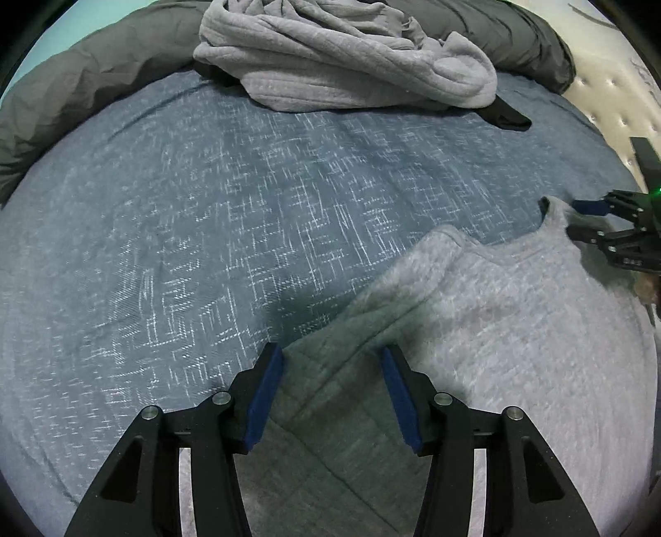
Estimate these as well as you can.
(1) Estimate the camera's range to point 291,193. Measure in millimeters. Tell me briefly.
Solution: Approximately 169 millimeters.
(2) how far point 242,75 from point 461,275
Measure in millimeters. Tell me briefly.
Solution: Close to 278 millimeters.
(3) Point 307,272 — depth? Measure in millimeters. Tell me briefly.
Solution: About 145 millimeters from the camera.
